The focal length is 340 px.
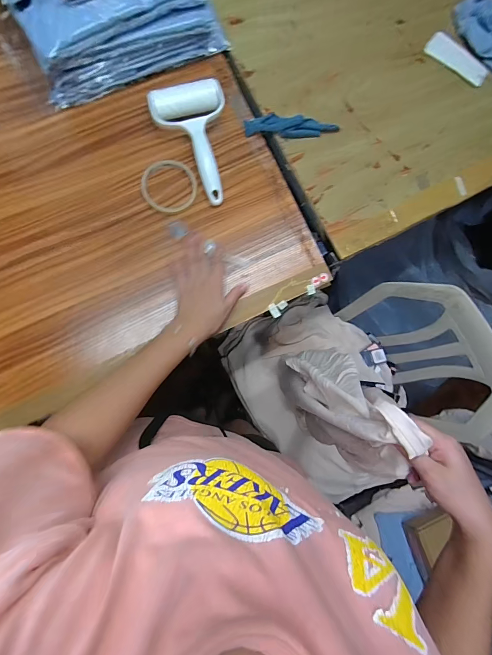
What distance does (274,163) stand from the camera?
0.561 m

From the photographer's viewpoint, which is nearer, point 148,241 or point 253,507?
point 253,507

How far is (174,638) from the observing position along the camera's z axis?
0.478ft

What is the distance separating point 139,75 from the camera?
0.529 m

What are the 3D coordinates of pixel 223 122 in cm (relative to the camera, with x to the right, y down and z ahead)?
(-3.7, -34.4, 56.1)

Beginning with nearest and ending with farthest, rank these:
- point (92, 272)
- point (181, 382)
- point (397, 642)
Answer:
point (397, 642) → point (92, 272) → point (181, 382)

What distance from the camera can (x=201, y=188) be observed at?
0.539 m

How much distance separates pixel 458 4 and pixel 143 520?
0.953 meters

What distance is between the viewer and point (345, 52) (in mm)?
600

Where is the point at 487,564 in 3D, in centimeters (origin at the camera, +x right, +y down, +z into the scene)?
(22.9, 22.5, 31.7)

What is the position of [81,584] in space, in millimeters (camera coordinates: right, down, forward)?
(-75, 117, 153)

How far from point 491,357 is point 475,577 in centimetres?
51.8

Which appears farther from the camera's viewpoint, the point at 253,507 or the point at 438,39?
the point at 438,39

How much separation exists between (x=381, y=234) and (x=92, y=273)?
0.467 meters

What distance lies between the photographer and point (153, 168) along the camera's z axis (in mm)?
535

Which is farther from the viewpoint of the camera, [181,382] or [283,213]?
[181,382]

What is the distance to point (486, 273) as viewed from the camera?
0.978m

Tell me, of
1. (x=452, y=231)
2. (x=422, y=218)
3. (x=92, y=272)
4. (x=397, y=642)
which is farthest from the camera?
(x=452, y=231)

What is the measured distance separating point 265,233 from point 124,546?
0.474 meters

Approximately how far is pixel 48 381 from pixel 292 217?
459 millimetres

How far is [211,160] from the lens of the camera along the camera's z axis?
1.705ft

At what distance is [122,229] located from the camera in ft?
1.762

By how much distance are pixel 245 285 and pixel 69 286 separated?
10.50 inches
